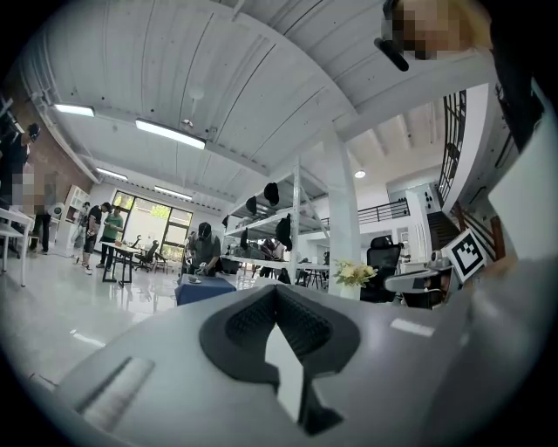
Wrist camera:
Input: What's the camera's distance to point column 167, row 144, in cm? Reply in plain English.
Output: The scene depth at point column 167, row 144 is 211 centimeters.
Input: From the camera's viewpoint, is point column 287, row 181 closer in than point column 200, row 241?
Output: yes
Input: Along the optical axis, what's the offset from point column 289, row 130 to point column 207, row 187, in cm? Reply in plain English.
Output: Relative to point column 289, row 130, point column 207, row 187 is further back by 205 centimeters.
